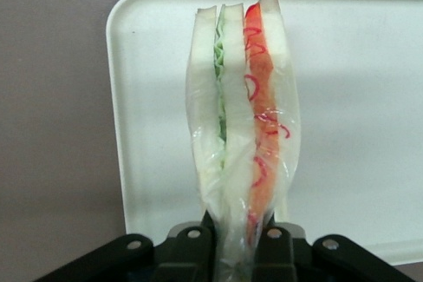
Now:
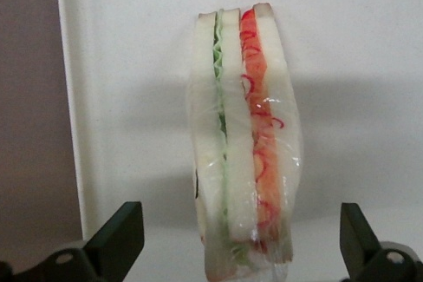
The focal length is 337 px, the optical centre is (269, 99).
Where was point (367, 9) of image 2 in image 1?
[338, 43]
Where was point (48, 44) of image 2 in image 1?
[97, 77]
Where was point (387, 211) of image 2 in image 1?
[358, 196]
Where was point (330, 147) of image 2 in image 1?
[312, 148]
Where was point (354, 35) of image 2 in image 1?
[329, 63]
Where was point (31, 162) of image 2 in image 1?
[83, 167]
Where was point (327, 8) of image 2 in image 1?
[308, 43]
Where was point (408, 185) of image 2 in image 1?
[373, 175]
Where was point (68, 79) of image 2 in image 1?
[115, 104]
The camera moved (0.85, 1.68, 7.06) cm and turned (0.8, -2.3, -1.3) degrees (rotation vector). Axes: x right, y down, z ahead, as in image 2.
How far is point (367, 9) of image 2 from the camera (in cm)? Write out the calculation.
Same point in image 1: (338, 43)
Lens distortion: small
Without the rotation = (338, 43) rotated by (-0.8, 2.3, 1.3) degrees = (353, 49)
Parallax in y = 49 − 9 = 40 px
Pixels from centre = 49 − 99 = -50 px
Depth = (focal length × move down − pixels from centre × move ahead) / parallax = (337 × 1.68 − (-50) × 7.06) / 40 = (566.16 − (-353)) / 40 = 919.16 / 40 = 23.0 cm
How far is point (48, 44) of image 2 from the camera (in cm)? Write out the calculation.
Same point in image 1: (97, 77)
Lens distortion: small
Without the rotation = (97, 77) rotated by (-0.8, 2.3, 1.3) degrees = (114, 78)
Parallax in x = 114 − 48 = 66 px
Pixels from centre = 114 − 269 = -155 px
Depth = (focal length × move right − pixels from centre × move ahead) / parallax = (337 × 0.85 − (-155) × 7.06) / 66 = (286.45 − (-1094.3)) / 66 = 1380.75 / 66 = 20.9 cm
